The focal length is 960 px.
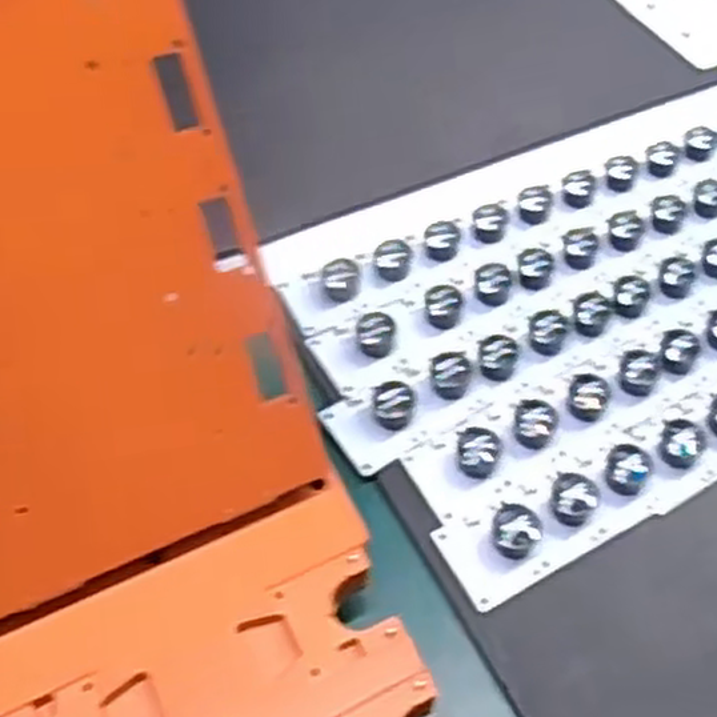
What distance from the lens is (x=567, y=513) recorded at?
0.462 m

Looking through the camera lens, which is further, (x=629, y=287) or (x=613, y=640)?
(x=629, y=287)

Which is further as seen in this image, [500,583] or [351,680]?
[500,583]

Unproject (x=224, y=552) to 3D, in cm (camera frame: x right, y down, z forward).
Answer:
(-5.6, 8.2, 42.8)

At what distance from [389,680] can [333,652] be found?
0.025m

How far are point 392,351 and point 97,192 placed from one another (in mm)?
197

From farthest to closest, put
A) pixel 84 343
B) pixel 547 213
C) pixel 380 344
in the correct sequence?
pixel 547 213, pixel 380 344, pixel 84 343

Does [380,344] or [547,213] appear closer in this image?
[380,344]

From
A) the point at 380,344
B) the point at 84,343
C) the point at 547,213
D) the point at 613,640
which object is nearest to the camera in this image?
the point at 84,343

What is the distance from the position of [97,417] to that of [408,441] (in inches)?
6.31

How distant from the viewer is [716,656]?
1.449 feet

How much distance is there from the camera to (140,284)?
0.396 meters

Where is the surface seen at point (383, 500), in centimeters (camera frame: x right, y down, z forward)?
(1.3, 6.8, 47.9)

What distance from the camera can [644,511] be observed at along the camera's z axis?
1.538ft

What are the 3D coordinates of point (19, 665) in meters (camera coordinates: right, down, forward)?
(-0.132, 0.119, 0.404)

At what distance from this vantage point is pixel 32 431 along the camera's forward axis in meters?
0.394

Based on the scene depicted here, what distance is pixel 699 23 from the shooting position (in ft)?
2.365

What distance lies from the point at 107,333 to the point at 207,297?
42 mm

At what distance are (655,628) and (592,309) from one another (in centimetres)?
17.1

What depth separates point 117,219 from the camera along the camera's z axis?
1.272 feet

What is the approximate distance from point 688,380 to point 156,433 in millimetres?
284

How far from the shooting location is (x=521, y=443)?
490 millimetres

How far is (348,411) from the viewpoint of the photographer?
507 millimetres
